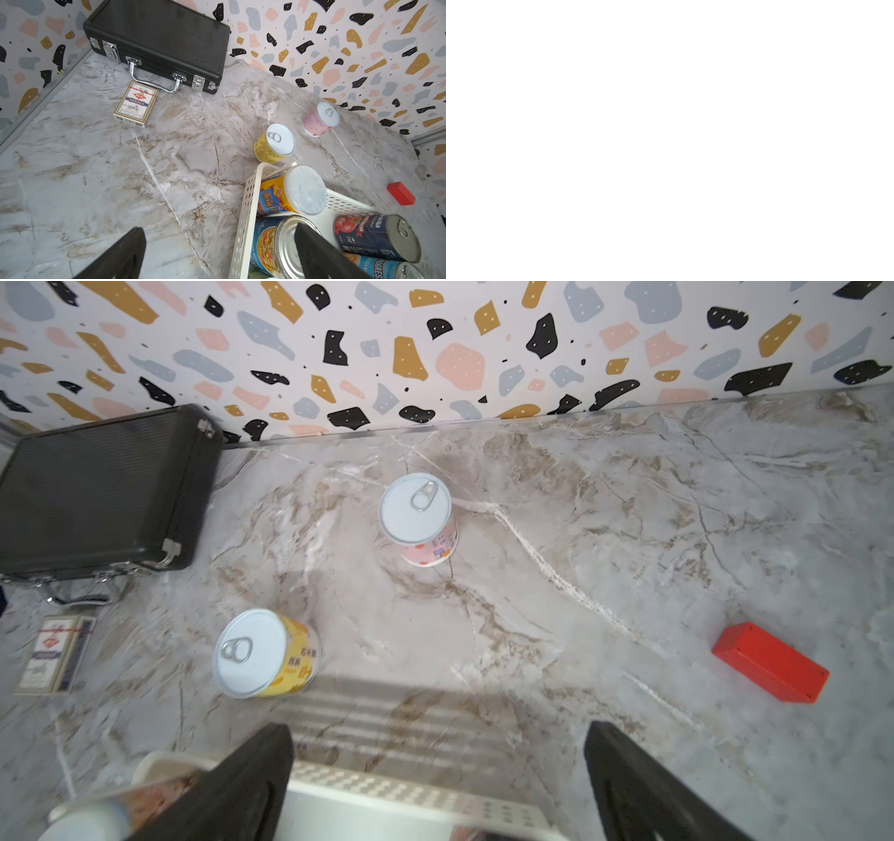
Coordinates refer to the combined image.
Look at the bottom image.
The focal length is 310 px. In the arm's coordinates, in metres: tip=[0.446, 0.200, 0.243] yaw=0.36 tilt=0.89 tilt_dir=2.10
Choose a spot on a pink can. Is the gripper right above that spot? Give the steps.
Pink can: at (417, 517)
Where the gripper would land: (489, 716)
Gap right in the picture: about -0.057 m
Gap up in the picture: about 0.167 m
Picture right, in the arm's axes = (cos(yaw), sin(yaw)) = (cos(0.36), sin(0.36)) = (0.936, 0.352)
Picture up, in the arm's axes = (-sin(yaw), cos(yaw)) = (-0.352, 0.936)
Move = gap right * picture right + gap up * picture up = -0.057 * (0.936, 0.352) + 0.167 * (-0.352, 0.936) = (-0.112, 0.136) m
New position = tip + move = (0.446, 0.200) + (-0.112, 0.136) = (0.334, 0.336) m
Length of the move = sqrt((-0.112)^2 + 0.136^2) = 0.176 m
Lined up (within 0.02 m)? 0.176 >= 0.02, so no
